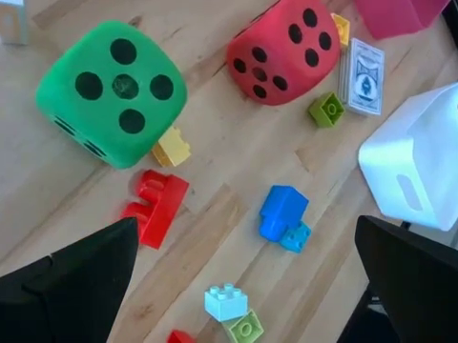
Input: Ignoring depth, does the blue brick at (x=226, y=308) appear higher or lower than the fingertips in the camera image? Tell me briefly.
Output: The blue brick at (x=226, y=308) is lower in the camera image.
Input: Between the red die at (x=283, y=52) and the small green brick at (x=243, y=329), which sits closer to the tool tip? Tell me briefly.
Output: The red die, it's closer.
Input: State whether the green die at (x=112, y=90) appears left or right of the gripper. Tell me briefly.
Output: Left, that's it.
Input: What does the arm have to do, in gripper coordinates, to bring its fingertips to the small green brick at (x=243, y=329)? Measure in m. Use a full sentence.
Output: It's 0.012 meters to the right, 0.205 meters down and 0.149 meters forward in the gripper's frame.
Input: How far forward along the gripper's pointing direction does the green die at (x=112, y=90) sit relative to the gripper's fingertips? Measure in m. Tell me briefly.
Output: That'd be 0.108 meters.
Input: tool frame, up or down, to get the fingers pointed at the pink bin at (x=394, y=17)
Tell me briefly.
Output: Move up.
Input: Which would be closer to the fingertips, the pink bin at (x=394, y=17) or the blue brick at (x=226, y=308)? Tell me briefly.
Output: The blue brick is nearer.
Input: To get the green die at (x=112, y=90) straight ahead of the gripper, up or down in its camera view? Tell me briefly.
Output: Up, in the image.
